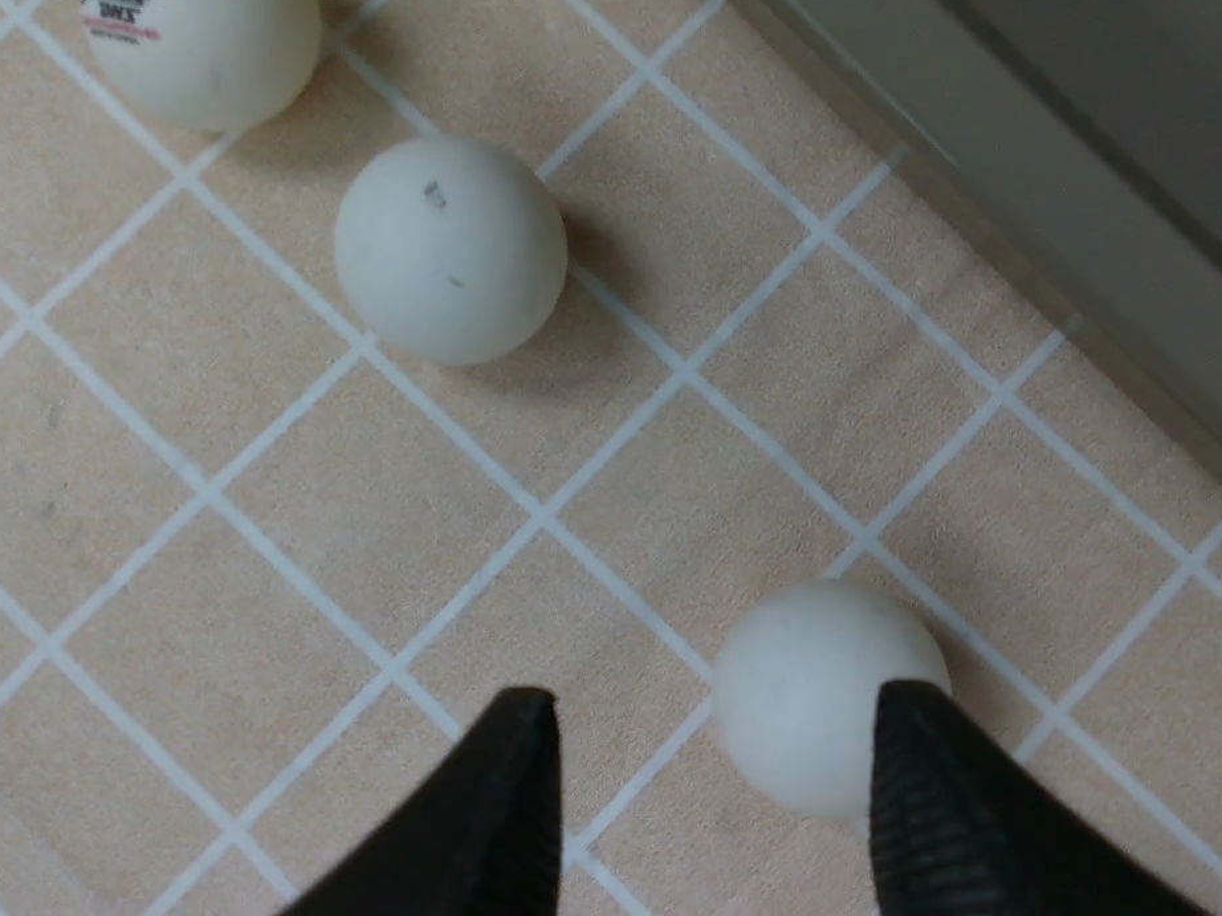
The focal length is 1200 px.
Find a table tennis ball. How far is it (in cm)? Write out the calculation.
Pixel: (827, 639)
Opposite edges: (754, 785), (886, 594)
Apparent size = sqrt((886 - 754)^2 + (785 - 594)^2) = 232 px
Physical size: about 3.8 cm
Distance from the camera = focal length * physical size / apparent size = 1200 * 3.8 / 232 = 19.7 cm
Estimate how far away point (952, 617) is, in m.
0.227
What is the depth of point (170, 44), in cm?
20.0
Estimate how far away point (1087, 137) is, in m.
0.238
